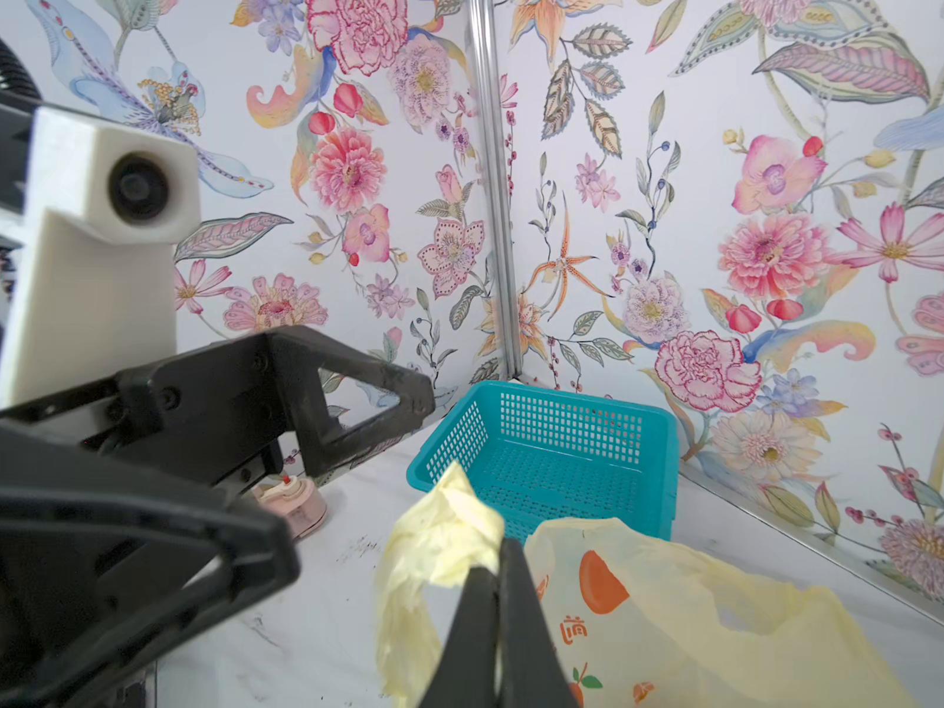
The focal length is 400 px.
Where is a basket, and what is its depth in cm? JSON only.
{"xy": [558, 455], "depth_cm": 71.7}
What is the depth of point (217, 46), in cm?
52.7
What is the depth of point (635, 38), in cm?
54.7
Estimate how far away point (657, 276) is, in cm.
63.9
